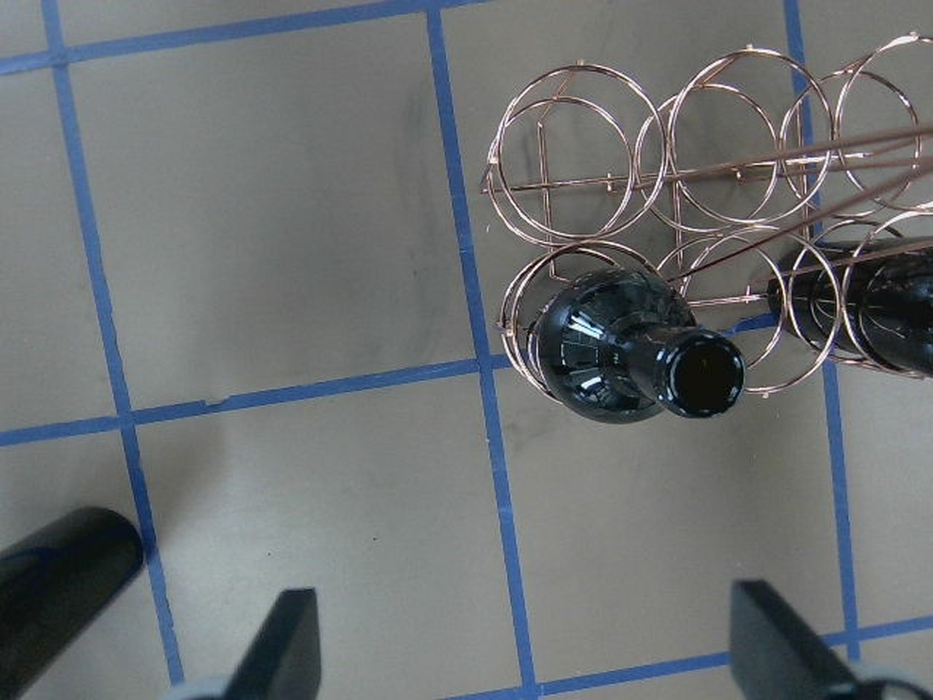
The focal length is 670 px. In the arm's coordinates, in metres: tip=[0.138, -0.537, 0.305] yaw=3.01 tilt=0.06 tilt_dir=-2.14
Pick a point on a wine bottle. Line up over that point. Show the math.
Wine bottle: at (620, 350)
Going straight down, the gripper lands at: (477, 419)
Error right in the image: about 0.050 m
Error up in the image: about 0.054 m
Image right, in the arm's axes = (cos(yaw), sin(yaw)) = (cos(3.01), sin(3.01)) = (-0.991, 0.131)
Image up, in the arm's axes = (-sin(yaw), cos(yaw)) = (-0.131, -0.991)
Move = error right * image right + error up * image up = 0.050 * (-0.991, 0.131) + 0.054 * (-0.131, -0.991) = (-0.057, -0.047) m
New position = tip + move = (0.138, -0.537) + (-0.057, -0.047) = (0.081, -0.584) m
Length of the move = sqrt((-0.057)^2 + (-0.047)^2) = 0.074 m
Lined up before moving (within 0.02 m)? 0.074 >= 0.02, so no
